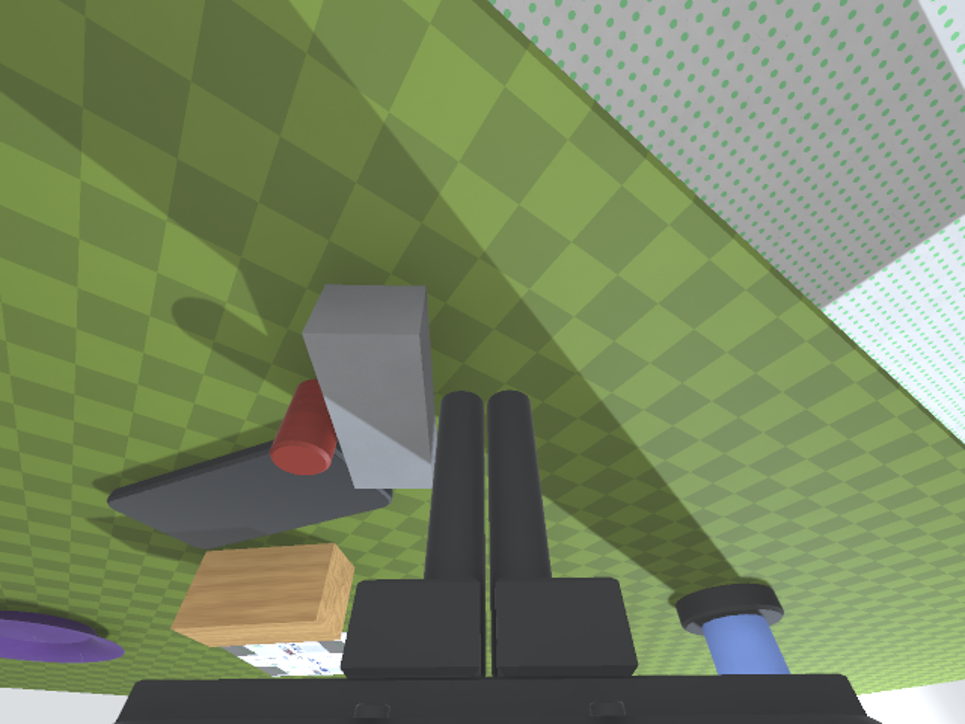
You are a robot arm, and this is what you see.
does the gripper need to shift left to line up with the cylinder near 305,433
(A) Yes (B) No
A
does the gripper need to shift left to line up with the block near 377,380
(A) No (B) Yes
B
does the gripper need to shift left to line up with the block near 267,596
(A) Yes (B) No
A
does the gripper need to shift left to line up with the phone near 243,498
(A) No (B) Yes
B
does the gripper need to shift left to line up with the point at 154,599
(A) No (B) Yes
B
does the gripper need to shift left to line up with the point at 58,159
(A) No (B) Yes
B
